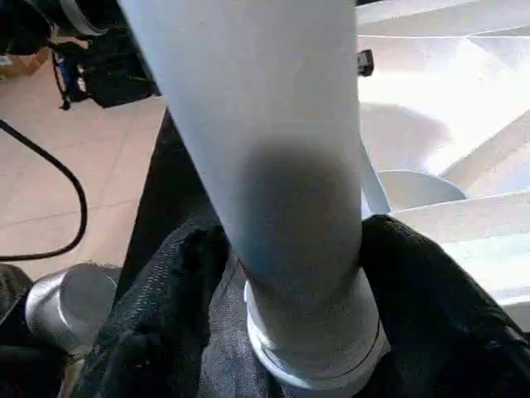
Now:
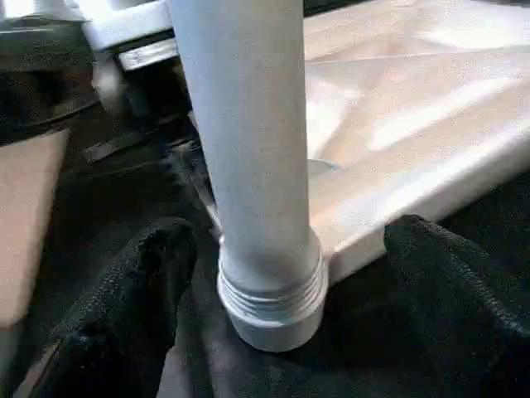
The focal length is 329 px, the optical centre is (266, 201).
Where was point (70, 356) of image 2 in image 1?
on the gripper
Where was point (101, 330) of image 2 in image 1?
on the gripper
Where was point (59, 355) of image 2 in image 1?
on the gripper
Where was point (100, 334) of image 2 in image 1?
on the gripper
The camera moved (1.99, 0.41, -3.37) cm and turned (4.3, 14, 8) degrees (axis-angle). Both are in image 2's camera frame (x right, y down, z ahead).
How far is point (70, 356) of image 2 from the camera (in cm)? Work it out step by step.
Match in image 1: it moves with the camera, so can't triangulate
Depth ≈ 5.4 cm
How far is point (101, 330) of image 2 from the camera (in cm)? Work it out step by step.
Match in image 1: it moves with the camera, so can't triangulate
Depth ≈ 5.8 cm
